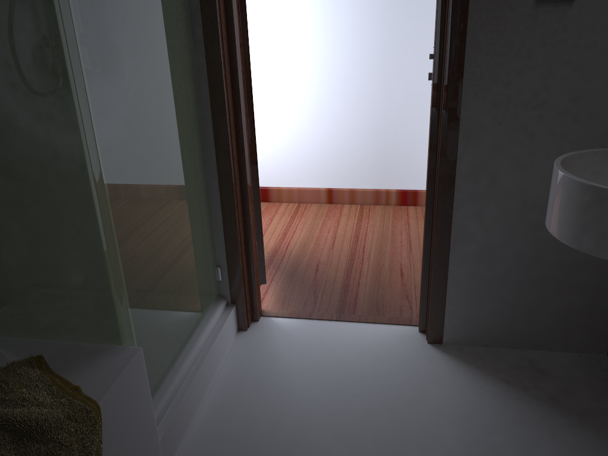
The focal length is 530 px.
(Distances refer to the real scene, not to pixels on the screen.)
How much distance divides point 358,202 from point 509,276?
1723 mm

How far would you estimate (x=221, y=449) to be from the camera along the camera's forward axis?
1.64 metres

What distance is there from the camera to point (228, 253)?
2107 mm

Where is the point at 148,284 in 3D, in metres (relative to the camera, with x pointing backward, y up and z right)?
(-1.54, -0.17, -0.45)

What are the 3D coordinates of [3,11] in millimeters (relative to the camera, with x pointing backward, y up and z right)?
(-1110, 456, -633)

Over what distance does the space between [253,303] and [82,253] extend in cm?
105

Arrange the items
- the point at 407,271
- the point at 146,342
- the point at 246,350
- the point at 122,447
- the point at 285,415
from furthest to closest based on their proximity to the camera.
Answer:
the point at 407,271
the point at 246,350
the point at 285,415
the point at 146,342
the point at 122,447

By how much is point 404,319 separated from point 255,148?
966mm

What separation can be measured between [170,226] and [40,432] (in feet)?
2.46

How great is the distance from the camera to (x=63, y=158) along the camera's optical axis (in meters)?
1.22

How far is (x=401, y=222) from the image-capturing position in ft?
10.8

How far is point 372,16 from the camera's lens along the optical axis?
3141 millimetres

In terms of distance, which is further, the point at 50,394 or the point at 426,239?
the point at 426,239

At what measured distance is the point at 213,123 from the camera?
6.26 feet

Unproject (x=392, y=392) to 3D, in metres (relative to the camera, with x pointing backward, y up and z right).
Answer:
(-1.85, -0.58, 0.31)

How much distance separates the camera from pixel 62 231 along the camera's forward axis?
4.27 feet

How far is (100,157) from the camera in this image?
1.21 m

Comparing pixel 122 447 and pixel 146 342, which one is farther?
pixel 146 342

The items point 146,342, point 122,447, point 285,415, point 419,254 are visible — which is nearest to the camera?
point 122,447

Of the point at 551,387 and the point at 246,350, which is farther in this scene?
the point at 246,350

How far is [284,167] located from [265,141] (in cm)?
22

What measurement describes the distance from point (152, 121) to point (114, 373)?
27.9 inches

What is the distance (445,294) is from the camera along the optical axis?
6.61 feet
